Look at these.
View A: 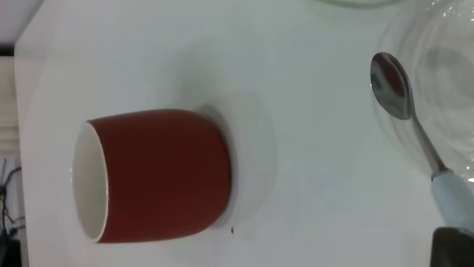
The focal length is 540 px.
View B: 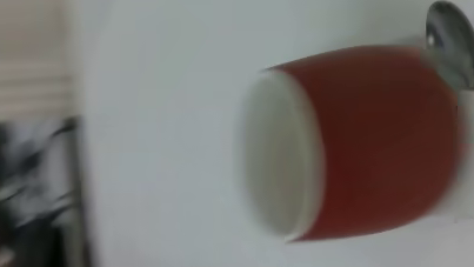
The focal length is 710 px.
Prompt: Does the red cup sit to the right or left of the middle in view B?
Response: right

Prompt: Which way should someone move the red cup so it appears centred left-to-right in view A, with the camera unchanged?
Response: right

